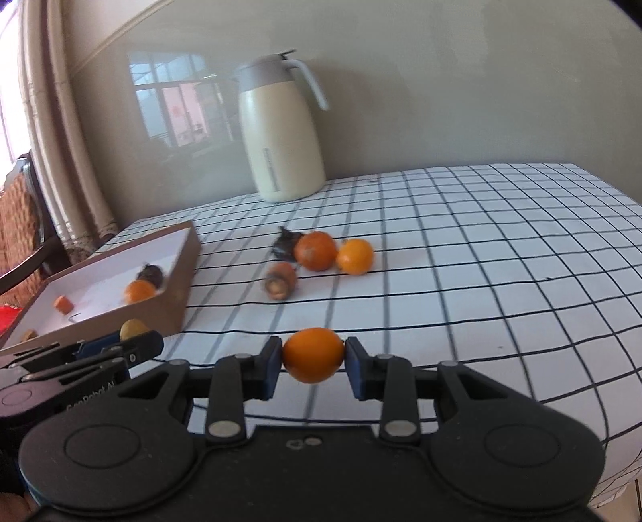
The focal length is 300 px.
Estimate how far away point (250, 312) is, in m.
0.28
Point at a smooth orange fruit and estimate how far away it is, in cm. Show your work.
Pixel: (315, 251)
Edge pixels: (315, 231), (315, 271)
Span in pixels = 271 - 231 = 40 px
Real span ~ 4.0 cm
Distance from the camera = focal length * real span / span in pixels = 300 * 4.0 / 40 = 30.0 cm
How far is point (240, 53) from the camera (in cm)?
49.2
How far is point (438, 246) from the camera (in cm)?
30.2
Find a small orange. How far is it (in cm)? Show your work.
Pixel: (355, 256)
Edge pixels: (349, 274), (361, 239)
Span in pixels = sqrt((361 - 349)**2 + (274 - 239)**2) = 37 px
Real span ~ 3.5 cm
Distance from the camera = focal length * real span / span in pixels = 300 * 3.5 / 37 = 28.4 cm
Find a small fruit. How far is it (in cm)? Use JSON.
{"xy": [135, 327], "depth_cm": 19.0}
